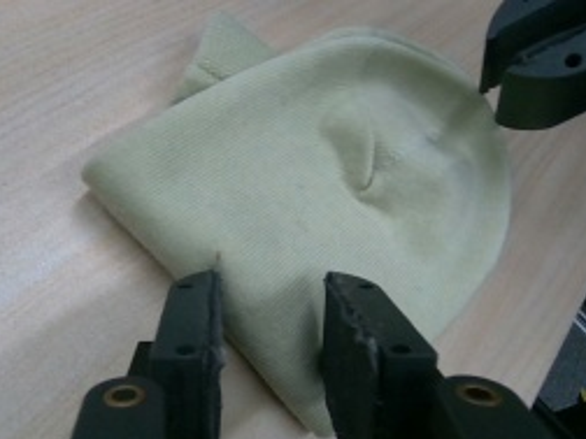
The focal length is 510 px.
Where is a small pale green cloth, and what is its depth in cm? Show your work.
Location: (322, 163)
Endpoints: (201, 49), (450, 322)
Span in pixels = sqrt((450 - 201)**2 + (322 - 49)**2) = 369 px
Real span ~ 9.4 cm
Depth = focal length * real span / span in pixels = 510 * 9.4 / 369 = 13.0 cm
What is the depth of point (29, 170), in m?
0.113
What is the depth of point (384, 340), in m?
0.071
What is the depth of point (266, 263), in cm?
10.1
